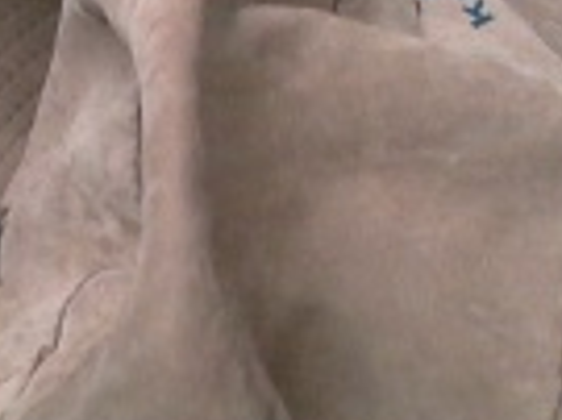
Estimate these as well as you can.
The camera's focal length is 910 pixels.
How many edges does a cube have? A cube has twelve edges.
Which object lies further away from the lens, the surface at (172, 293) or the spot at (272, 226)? The spot at (272, 226).
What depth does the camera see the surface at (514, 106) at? Approx. 14.7 cm.
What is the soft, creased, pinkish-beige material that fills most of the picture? Fabric
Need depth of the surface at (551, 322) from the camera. Approx. 14.6 cm.
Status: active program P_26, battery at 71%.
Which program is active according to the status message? The active program is P_26.
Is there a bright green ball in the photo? No, there is no bright green ball in view.
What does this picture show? It shows a blurry close-up of soft, pinkish-beige material with a thick raised fold, some creases and a small dark blue mark near the top right.
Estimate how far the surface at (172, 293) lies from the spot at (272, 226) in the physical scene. Approx. 4.3 cm.
